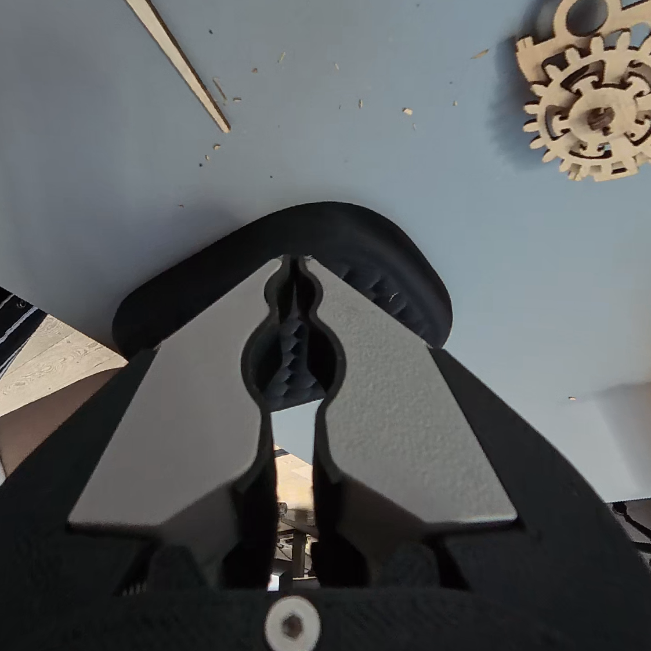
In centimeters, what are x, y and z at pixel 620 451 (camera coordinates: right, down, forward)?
(22.5, 9.6, 38.0)

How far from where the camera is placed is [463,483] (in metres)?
0.07

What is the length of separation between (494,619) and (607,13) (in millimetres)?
149

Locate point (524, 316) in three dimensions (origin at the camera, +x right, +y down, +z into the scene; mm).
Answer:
(104, -6, 254)

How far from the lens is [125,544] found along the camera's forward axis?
6.2 centimetres

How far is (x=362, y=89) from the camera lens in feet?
0.52

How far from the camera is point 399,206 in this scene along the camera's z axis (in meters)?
0.20

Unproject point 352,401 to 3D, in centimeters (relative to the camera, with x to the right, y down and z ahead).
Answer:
(0.4, 1.3, 8.5)

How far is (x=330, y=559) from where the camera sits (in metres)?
0.29

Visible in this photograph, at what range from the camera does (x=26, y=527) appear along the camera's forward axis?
0.06m

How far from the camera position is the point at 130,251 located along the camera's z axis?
0.735 ft

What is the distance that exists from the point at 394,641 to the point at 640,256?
222 mm

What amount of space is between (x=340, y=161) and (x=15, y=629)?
16.7 cm

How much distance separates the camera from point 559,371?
294mm

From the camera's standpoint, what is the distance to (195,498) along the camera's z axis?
68mm
